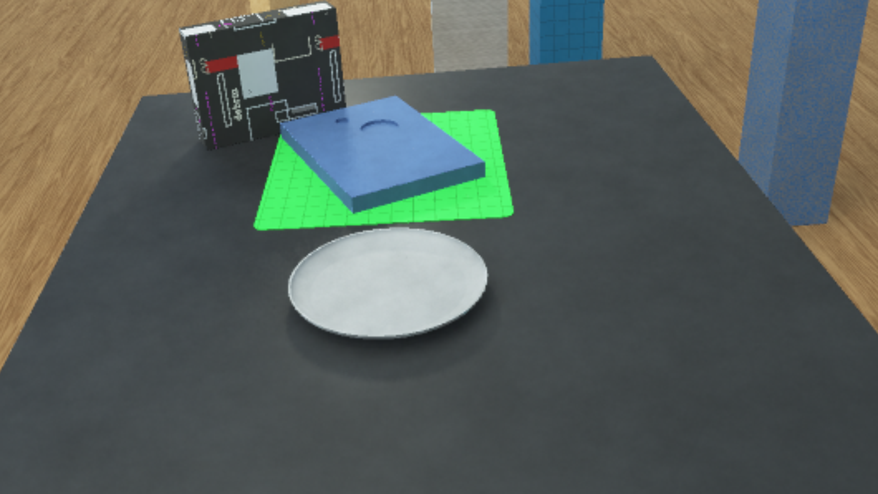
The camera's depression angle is 31°.
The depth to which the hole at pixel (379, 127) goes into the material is 4 mm.
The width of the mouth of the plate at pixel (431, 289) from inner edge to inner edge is 167 mm.
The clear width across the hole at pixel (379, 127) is 43 mm.
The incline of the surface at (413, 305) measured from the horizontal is 0°.
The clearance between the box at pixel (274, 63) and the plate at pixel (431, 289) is 287 mm.
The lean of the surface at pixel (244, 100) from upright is 0°.
